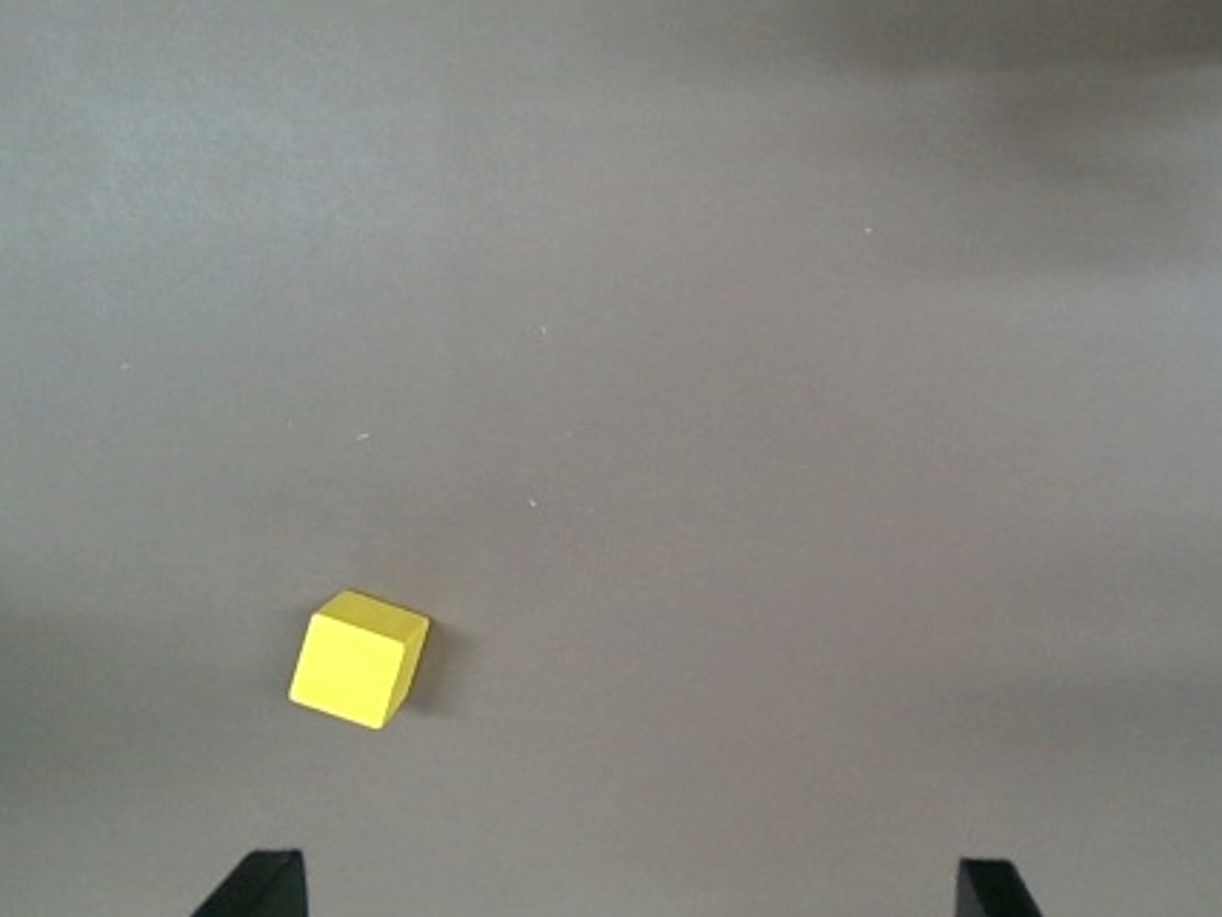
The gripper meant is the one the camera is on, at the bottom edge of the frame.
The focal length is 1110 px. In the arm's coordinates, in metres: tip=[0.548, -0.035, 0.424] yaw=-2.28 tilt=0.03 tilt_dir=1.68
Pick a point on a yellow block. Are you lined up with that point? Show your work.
Yellow block: pixel (358, 661)
Spot straight below the gripper: (705, 484)
Gap right in the image ≈ -0.175 m
Gap up in the image ≈ -0.080 m
Image right, in the arm's axes = (cos(yaw), sin(yaw)) = (cos(-2.28), sin(-2.28)) = (-0.651, -0.759)
Image up, in the arm's axes = (-sin(yaw), cos(yaw)) = (0.759, -0.651)
Move = gap right × image right + gap up × image up = -0.175 × (-0.651, -0.759) + (-0.080) × (0.759, -0.651) = (0.053, 0.185) m
Target = tip + move = (0.548, -0.035) + (0.053, 0.185) = (0.601, 0.150) m
Distance to move = √(0.053² + 0.185²) = 0.192 m
Lined up (within 0.02 m)? 0.192 ≥ 0.02, so no
